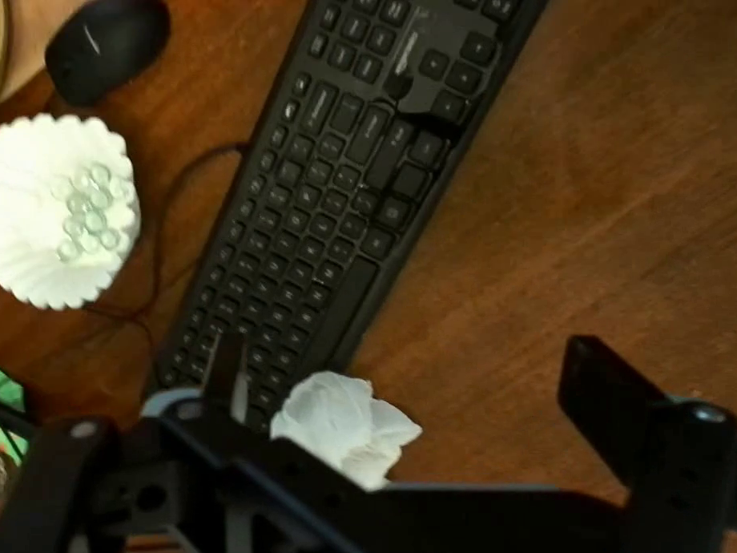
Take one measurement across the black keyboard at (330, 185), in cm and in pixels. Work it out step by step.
Physical size ~ 13.5 cm
Edges: (252, 144), (420, 234)
Size in pixels = sqrt((420 - 252)**2 + (234 - 144)**2) = 191 px
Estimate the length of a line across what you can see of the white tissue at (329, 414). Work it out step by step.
Physical size ~ 9.4 cm
Edges: (291, 393), (400, 454)
Size in pixels = sqrt((400 - 291)**2 + (454 - 393)**2) = 125 px
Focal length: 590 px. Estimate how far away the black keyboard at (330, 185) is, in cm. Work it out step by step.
Distance = focal length * physical size / size in pixels = 590 * 13.5 / 191 = 41.7 cm
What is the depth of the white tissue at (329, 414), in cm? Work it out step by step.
Distance = focal length * physical size / size in pixels = 590 * 9.4 / 125 = 44.4 cm
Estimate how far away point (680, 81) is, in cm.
35.0
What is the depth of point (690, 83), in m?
0.35
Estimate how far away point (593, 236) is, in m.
0.38
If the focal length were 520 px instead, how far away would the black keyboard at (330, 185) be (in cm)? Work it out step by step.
Distance = focal length * physical size / size in pixels = 520 * 13.5 / 191 = 36.8 cm
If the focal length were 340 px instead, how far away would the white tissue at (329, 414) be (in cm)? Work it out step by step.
Distance = focal length * physical size / size in pixels = 340 * 9.4 / 125 = 25.6 cm
